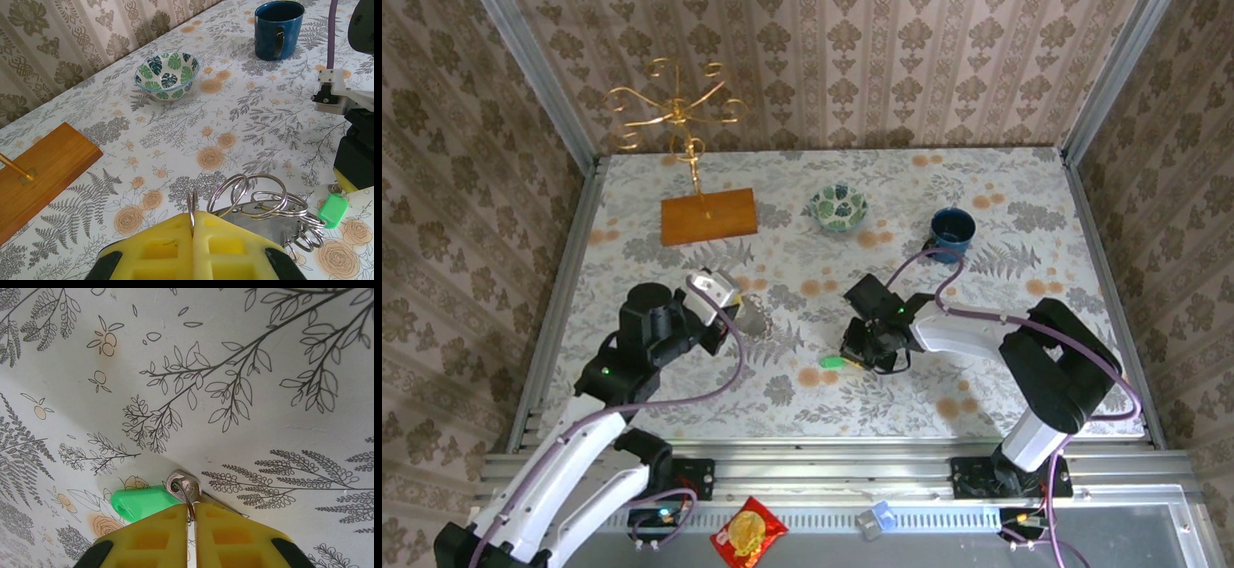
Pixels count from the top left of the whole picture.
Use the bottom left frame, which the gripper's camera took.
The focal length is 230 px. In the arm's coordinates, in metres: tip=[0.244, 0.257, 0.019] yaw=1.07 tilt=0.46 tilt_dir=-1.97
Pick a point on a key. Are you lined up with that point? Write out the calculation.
Key: pixel (143, 502)
Spot straight below the gripper: (199, 501)
Error right in the image ~ -0.027 m
Error up in the image ~ -0.009 m
Image right, in the arm's axes = (cos(yaw), sin(yaw)) = (cos(1.07), sin(1.07)) = (0.480, 0.877)
Image up, in the arm's axes = (-sin(yaw), cos(yaw)) = (-0.877, 0.480)
Move = error right * image right + error up * image up = -0.027 * (0.480, 0.877) + (-0.009) * (-0.877, 0.480) = (-0.005, -0.028) m
New position = tip + move = (0.244, 0.257) + (-0.005, -0.028) = (0.239, 0.229) m
Distance to move = sqrt((-0.005)**2 + (-0.028)**2) = 0.028 m
Lined up (within 0.02 m)? 0.028 >= 0.02, so no
